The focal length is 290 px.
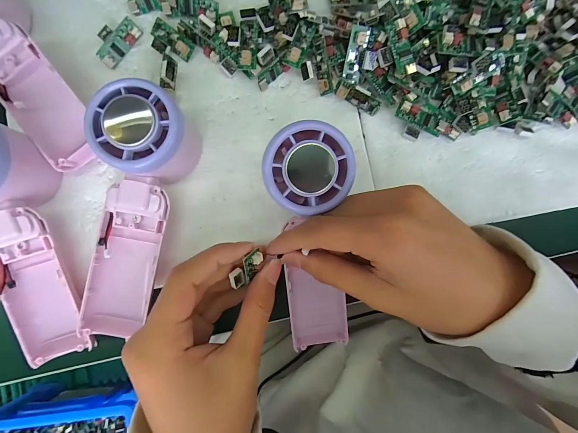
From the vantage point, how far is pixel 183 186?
0.223 metres

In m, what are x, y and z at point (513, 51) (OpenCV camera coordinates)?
(0.177, -0.130, 0.228)

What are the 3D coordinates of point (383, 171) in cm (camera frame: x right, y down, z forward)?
(7.6, -3.6, 23.3)

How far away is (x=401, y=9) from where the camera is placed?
210 millimetres

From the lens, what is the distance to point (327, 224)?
6.46 inches

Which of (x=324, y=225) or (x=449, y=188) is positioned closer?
(x=324, y=225)

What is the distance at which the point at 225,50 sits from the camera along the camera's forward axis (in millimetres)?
217

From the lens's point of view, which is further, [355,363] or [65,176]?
[355,363]

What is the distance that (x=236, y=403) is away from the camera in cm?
15.9

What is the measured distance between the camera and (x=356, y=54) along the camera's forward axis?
22.1cm

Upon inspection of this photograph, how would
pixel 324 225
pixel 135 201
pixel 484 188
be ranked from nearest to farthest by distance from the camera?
pixel 324 225 < pixel 135 201 < pixel 484 188

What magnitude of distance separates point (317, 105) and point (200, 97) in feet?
0.309

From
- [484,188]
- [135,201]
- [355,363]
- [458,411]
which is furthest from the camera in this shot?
[355,363]

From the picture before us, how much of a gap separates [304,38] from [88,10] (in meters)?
0.174

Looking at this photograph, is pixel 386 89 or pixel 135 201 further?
pixel 386 89

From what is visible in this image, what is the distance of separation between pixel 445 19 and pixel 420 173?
11.3cm

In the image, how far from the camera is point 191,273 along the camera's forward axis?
0.528 ft

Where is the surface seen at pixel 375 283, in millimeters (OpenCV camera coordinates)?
(50, 39, 168)

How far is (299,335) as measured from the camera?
0.227 metres

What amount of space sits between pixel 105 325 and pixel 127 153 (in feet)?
0.395

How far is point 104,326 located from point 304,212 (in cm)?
16.0

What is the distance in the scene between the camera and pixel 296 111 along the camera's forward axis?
23.2 centimetres

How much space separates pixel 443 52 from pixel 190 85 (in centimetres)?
19.2
